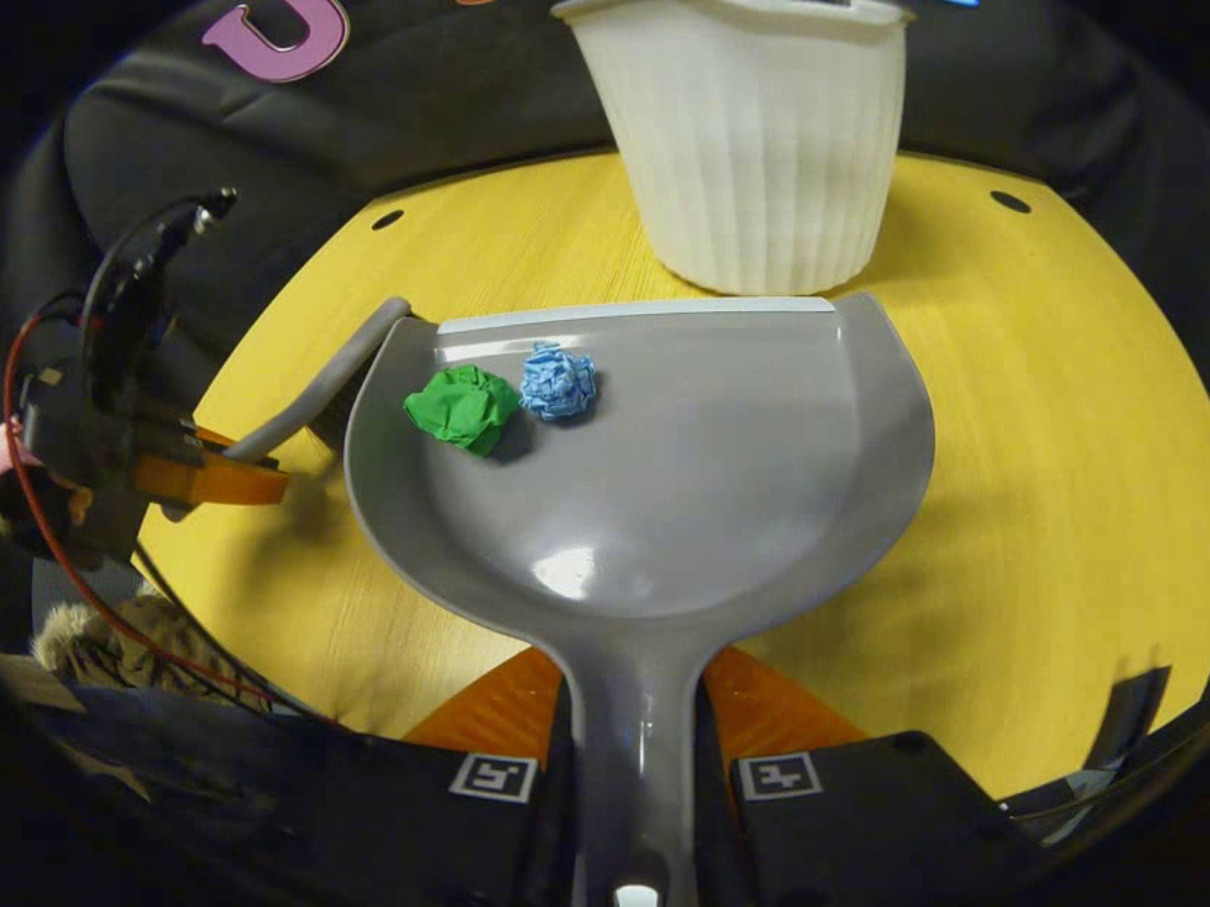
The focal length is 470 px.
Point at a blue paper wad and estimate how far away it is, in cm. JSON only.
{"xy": [558, 383], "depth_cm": 17.1}
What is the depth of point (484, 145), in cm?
50.5
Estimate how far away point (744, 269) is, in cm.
24.3
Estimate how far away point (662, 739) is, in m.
0.090
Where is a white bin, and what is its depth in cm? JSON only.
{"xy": [750, 140], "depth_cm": 16.7}
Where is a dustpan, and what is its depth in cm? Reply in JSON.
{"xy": [659, 476], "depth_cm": 16.4}
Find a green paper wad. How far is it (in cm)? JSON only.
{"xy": [463, 408], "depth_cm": 17.0}
